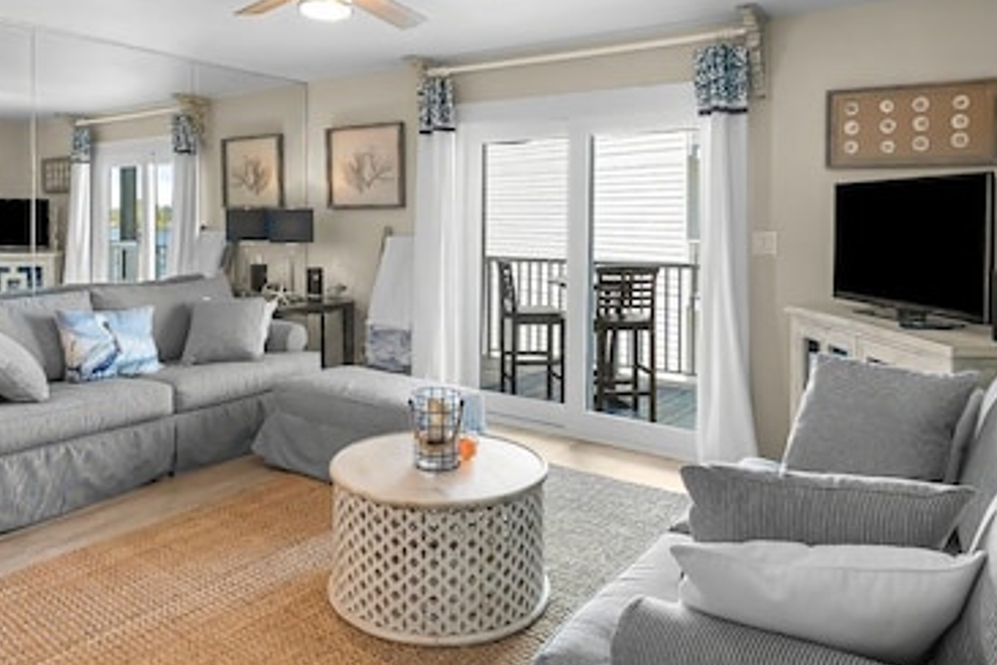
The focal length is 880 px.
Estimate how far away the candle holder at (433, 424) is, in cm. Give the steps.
Opposite edges: (435, 386), (435, 473)
Physical span ≈ 29.3 cm
Apparent span = 473 - 386 = 87 px
Depth = focal length * physical span / apparent span = 880 * 29.3 / 87 = 296.4 cm
